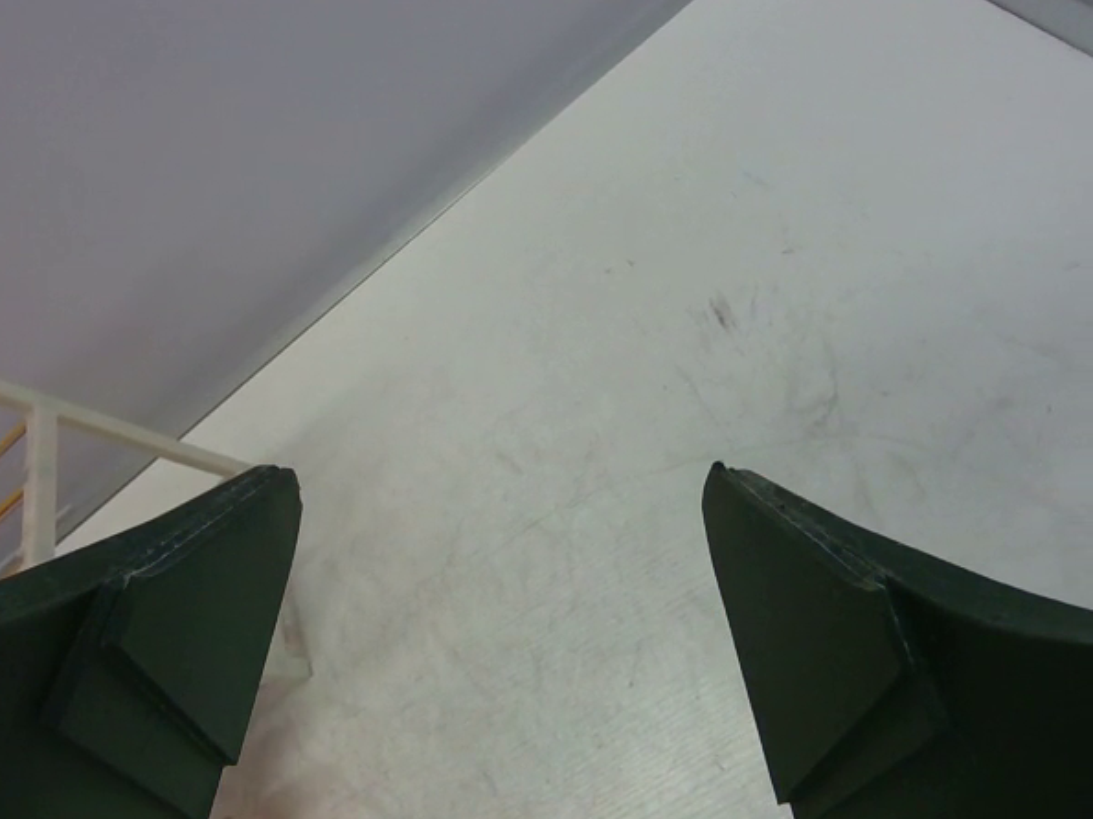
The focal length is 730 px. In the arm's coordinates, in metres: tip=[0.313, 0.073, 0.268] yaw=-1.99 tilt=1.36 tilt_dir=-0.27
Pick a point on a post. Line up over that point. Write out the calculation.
Post: at (41, 421)
Going straight down, the gripper lands at: (805, 619)
Error right in the picture: about -0.398 m
Error up in the picture: about 0.126 m
Picture right, in the arm's axes = (cos(yaw), sin(yaw)) = (cos(-1.99), sin(-1.99)) = (-0.407, -0.913)
Picture up, in the arm's axes = (-sin(yaw), cos(yaw)) = (0.913, -0.407)
Move = error right * picture right + error up * picture up = -0.398 * (-0.407, -0.913) + 0.126 * (0.913, -0.407) = (0.277, 0.312) m
Target = tip + move = (0.313, 0.073) + (0.277, 0.312) = (0.590, 0.385) m
Distance to move = sqrt(0.277^2 + 0.312^2) = 0.417 m
Lined up before the move (within 0.02 m)? 0.417 >= 0.02, so no
